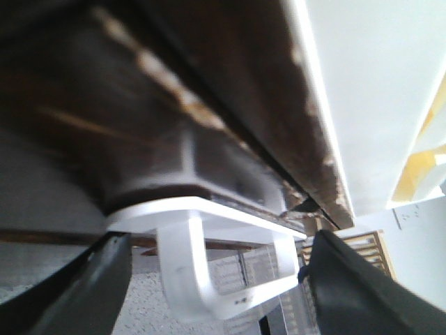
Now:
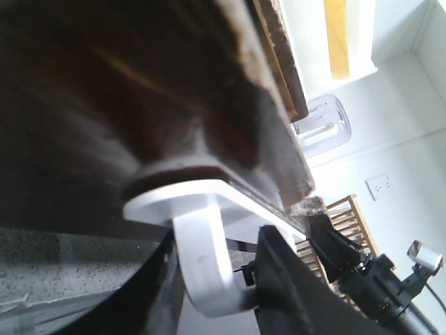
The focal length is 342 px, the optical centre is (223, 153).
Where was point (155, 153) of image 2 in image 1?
moved
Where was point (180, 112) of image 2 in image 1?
moved
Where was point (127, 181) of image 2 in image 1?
moved
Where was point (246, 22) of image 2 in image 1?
moved
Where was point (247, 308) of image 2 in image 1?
moved
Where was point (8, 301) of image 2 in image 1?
out of view
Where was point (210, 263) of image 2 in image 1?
moved
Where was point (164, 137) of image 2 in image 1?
moved
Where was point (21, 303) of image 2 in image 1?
out of view
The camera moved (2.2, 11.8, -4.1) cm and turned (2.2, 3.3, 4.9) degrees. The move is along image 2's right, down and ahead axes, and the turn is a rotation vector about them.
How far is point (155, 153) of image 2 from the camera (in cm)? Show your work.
Match in image 1: it moved, so can't triangulate
Depth ≈ 7.5 cm
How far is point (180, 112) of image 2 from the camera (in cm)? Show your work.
Match in image 1: it moved, so can't triangulate
Depth ≈ 6.4 cm
